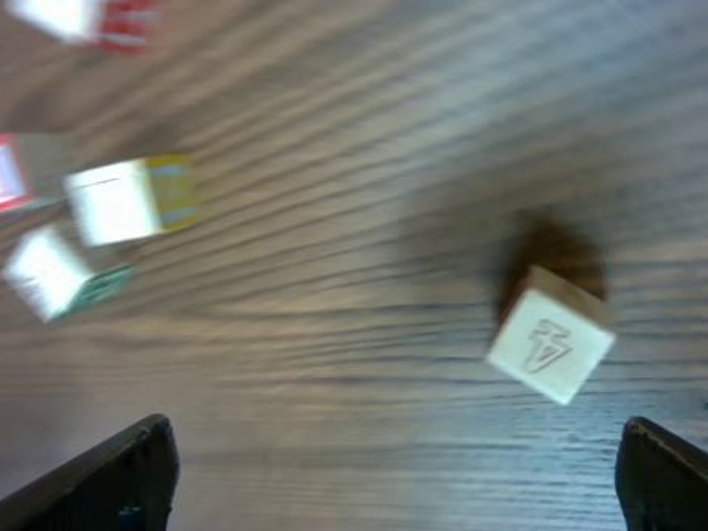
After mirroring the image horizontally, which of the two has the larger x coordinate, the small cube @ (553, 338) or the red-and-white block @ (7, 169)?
the red-and-white block
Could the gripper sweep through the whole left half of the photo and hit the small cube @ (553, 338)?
no
